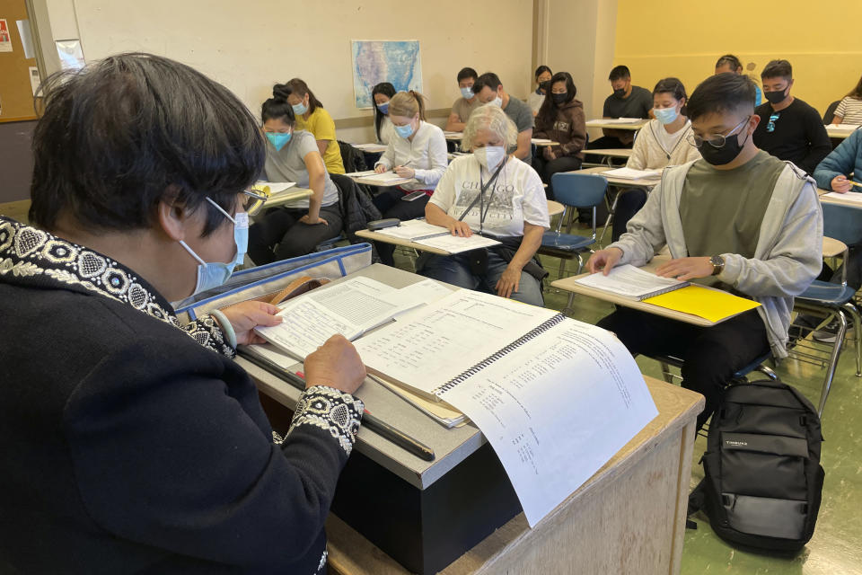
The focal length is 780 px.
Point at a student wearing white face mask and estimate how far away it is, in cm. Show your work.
Position in the image: (490, 214)
Edge pixels: (485, 106), (496, 293)
Apparent size = sqrt((496 - 485)**2 + (293 - 106)**2) = 187 px
Physical size ~ 66.7 cm
Distance = focal length * physical size / apparent size = 780 * 66.7 / 187 = 278.2 cm
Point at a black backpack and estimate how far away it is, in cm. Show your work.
Position in the image: (762, 468)
Edge pixels: (759, 547), (764, 382)
Apparent size = sqrt((764 - 759)**2 + (547 - 382)**2) = 165 px
Physical size ~ 41.9 cm
Distance = focal length * physical size / apparent size = 780 * 41.9 / 165 = 198.1 cm
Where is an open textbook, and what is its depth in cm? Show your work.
Position in the image: (521, 386)
Edge pixels: (383, 327), (628, 440)
Apparent size = sqrt((628 - 383)**2 + (440 - 327)**2) = 270 px
Physical size ~ 42.3 cm
Distance = focal length * physical size / apparent size = 780 * 42.3 / 270 = 122.2 cm
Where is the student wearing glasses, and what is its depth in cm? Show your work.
Position in the image: (722, 243)
Edge pixels: (698, 427), (746, 79)
Apparent size = sqrt((746 - 698)**2 + (427 - 79)**2) = 351 px
Physical size ~ 94.9 cm
Distance = focal length * physical size / apparent size = 780 * 94.9 / 351 = 210.9 cm
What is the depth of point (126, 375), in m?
0.947
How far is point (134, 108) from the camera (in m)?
1.023
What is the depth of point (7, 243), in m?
1.016
